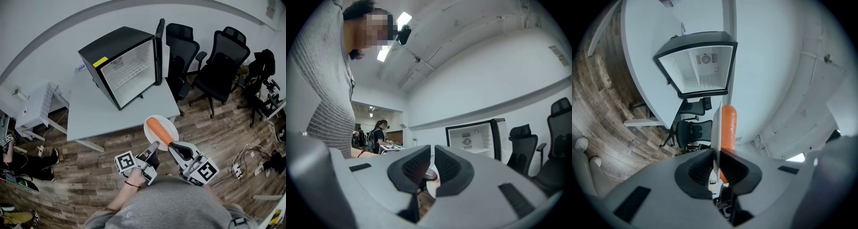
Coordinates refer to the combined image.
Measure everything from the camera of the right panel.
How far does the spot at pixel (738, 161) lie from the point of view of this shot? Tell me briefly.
The spot at pixel (738, 161) sits about 64 mm away.
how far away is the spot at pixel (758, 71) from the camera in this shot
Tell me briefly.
Estimated at 938 mm.
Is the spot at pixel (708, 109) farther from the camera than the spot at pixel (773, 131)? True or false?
False
